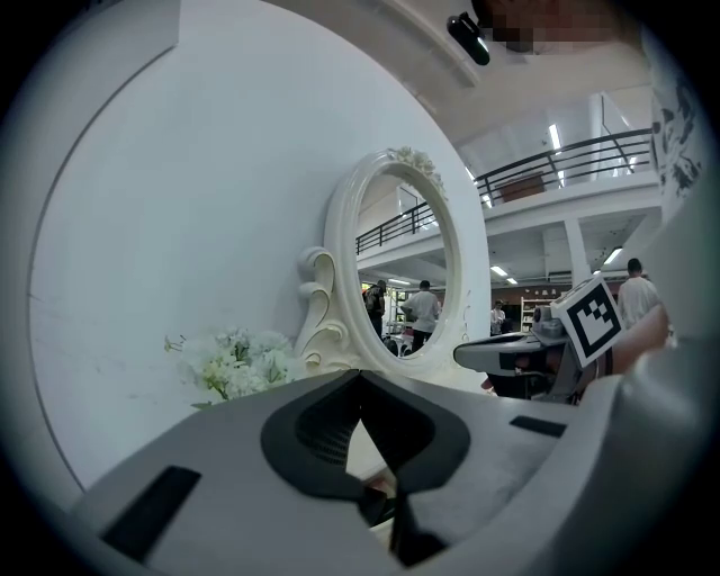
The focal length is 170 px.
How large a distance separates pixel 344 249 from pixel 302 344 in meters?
0.184

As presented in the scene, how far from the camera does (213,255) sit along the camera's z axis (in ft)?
0.775

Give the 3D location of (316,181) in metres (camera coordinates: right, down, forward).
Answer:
(-0.095, -0.243, 0.342)

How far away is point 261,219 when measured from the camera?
0.282m

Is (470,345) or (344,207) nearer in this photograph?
(470,345)

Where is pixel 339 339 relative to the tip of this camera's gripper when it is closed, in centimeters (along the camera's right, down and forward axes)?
(-4.3, 3.7, 18.9)

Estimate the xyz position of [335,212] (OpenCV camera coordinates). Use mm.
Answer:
(-45, -152, 316)

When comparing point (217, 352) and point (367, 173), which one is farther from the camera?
point (367, 173)

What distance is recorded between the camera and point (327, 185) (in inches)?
14.01

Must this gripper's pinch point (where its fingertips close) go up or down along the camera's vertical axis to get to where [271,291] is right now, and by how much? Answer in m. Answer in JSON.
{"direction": "up", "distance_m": 0.048}

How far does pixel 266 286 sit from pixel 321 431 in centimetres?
27.5

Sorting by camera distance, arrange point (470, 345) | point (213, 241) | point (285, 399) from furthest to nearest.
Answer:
point (213, 241), point (470, 345), point (285, 399)

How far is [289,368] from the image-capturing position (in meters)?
0.179

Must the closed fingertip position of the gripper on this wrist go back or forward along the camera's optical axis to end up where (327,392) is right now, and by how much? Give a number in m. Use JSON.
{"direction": "back", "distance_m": 0.031}

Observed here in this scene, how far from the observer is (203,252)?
0.226m

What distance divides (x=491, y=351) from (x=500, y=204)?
11.315 ft

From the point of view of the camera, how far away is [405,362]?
0.389 meters

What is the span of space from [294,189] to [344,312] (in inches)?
10.82

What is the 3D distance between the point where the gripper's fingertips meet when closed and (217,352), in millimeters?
160

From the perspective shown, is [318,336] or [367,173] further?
[367,173]

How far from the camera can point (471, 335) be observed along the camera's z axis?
0.655 m

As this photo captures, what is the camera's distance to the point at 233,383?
0.417 feet

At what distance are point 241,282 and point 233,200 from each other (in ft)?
0.509

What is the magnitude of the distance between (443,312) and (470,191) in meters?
0.918

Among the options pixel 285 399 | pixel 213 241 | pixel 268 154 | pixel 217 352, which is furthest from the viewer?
pixel 268 154

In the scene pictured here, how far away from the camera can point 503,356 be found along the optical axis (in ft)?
0.465

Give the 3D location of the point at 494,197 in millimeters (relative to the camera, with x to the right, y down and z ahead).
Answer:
(2418, -1640, 2347)
